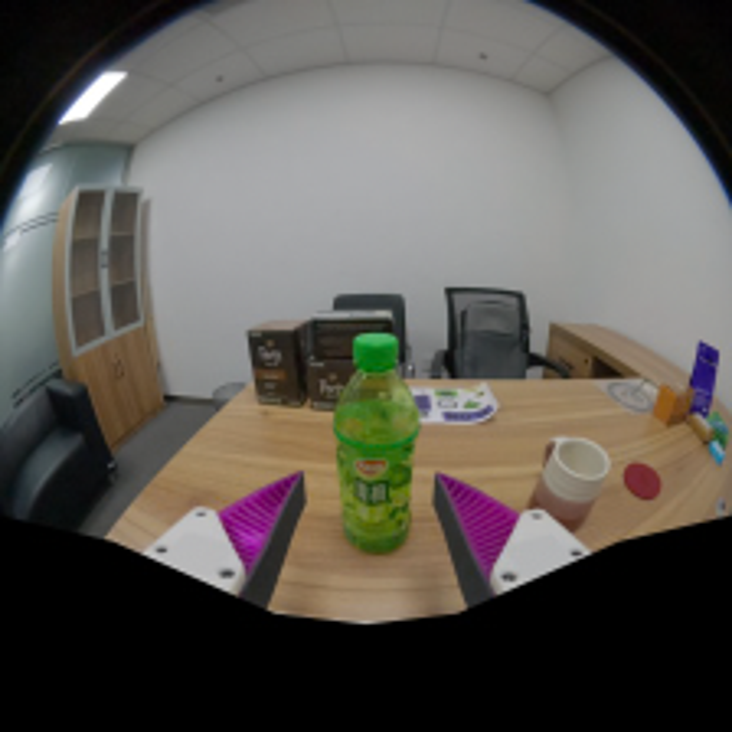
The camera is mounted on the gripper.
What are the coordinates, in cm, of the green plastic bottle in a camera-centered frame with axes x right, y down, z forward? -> [0.4, 5.2, 18.6]
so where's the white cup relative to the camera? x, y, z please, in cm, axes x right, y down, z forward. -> [18.9, 10.6, 18.8]
